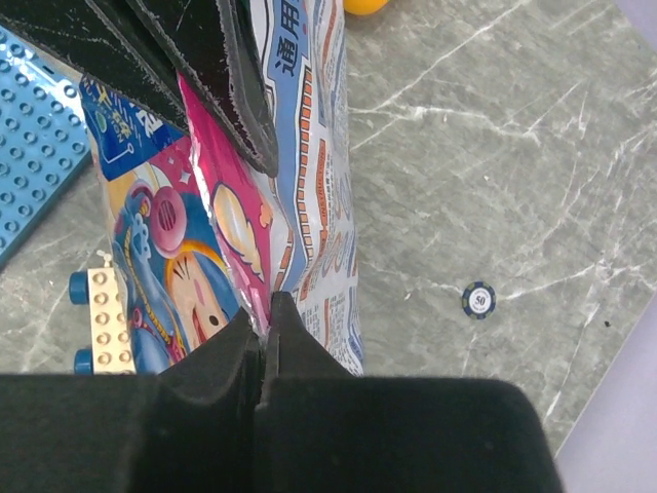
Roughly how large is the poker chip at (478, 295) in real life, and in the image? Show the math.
True size ~ 3.9 cm
Opposite edges: (478, 281), (478, 318)
Size in the image = 318 - 281 = 37 px
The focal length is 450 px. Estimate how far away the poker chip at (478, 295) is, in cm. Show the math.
Depth = focal length * true size / size in the image = 450 * 3.9 / 37 = 47.4 cm
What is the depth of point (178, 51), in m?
0.096
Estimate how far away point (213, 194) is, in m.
0.115
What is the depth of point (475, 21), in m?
0.467
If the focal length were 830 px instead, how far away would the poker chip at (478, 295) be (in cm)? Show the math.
Depth = focal length * true size / size in the image = 830 * 3.9 / 37 = 87.5 cm
